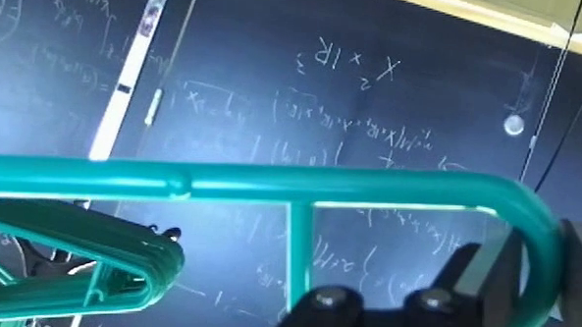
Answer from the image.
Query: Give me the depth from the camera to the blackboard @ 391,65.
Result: 190.4 centimetres
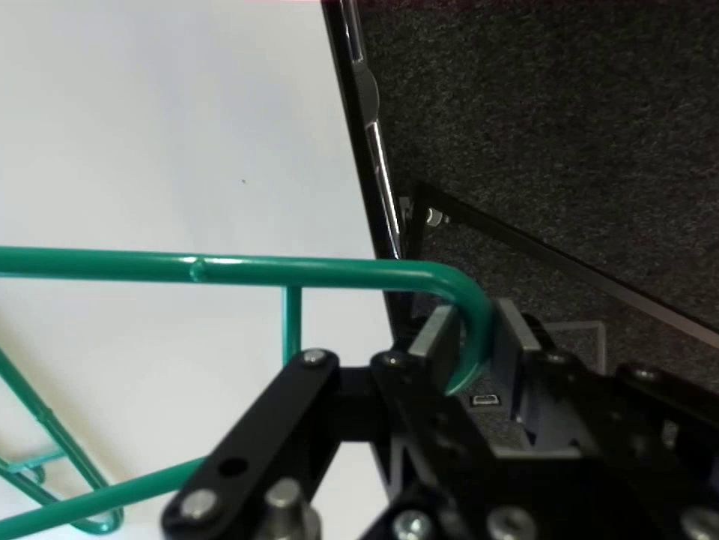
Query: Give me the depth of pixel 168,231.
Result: 22.2 centimetres
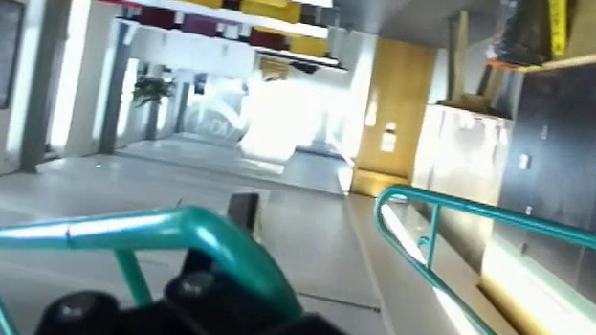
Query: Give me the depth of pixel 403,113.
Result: 823.8 centimetres
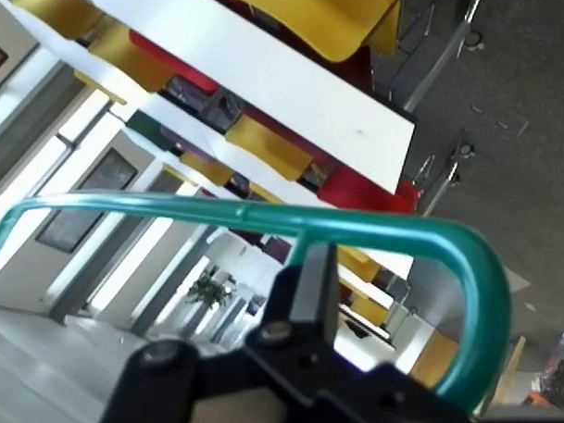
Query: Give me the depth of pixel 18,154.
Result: 574.0 centimetres
